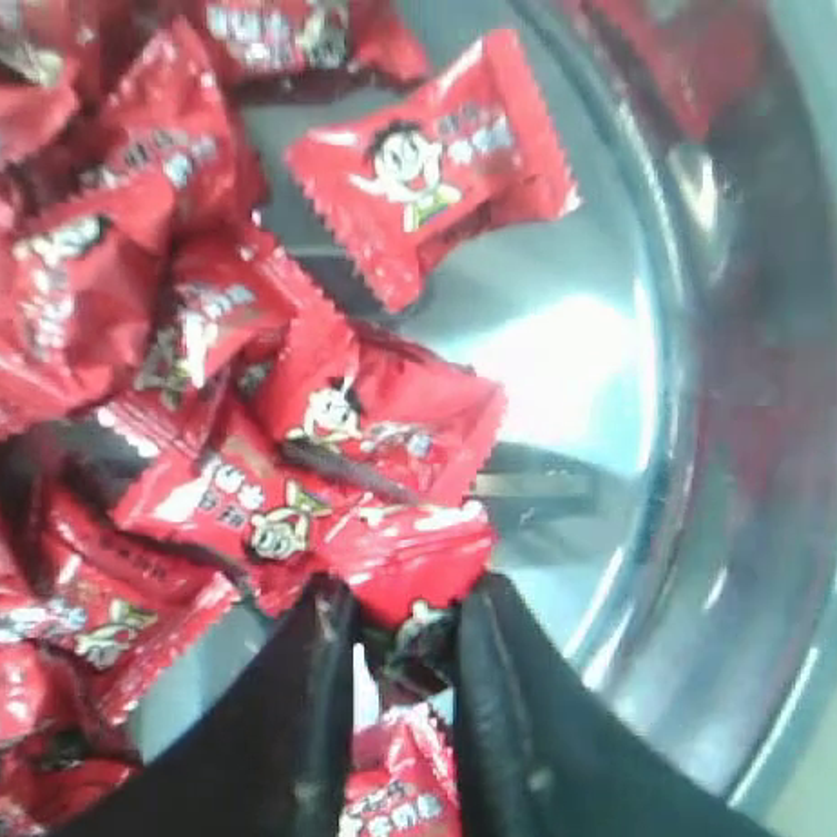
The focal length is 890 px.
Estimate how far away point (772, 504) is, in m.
0.152
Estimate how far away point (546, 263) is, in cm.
16.3
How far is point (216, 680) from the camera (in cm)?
17.3
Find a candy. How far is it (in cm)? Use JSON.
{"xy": [461, 162], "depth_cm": 14.9}
